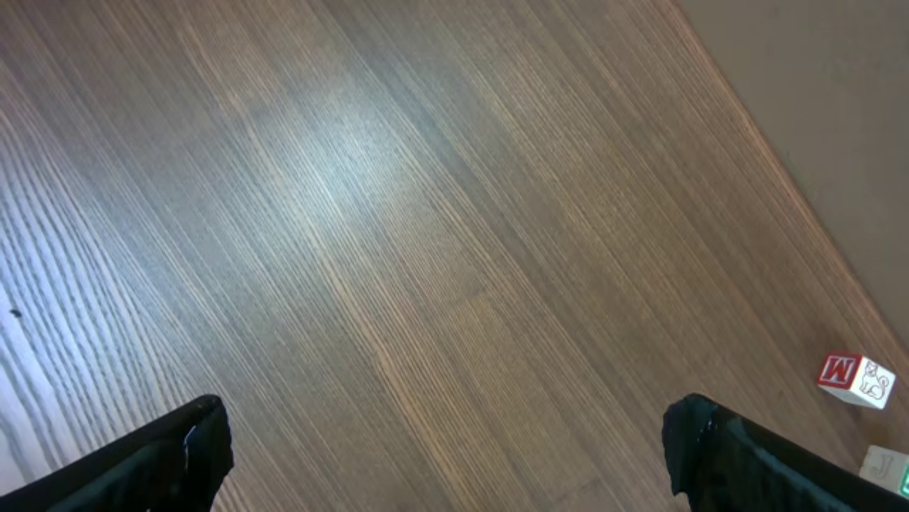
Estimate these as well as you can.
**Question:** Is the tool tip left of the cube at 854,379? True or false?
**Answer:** true

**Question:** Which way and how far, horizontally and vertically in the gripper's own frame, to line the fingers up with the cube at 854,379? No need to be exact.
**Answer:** It's 31 cm to the right and 16 cm down in the gripper's frame.

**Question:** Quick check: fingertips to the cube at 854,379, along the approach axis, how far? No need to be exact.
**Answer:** That'd be 20 cm.

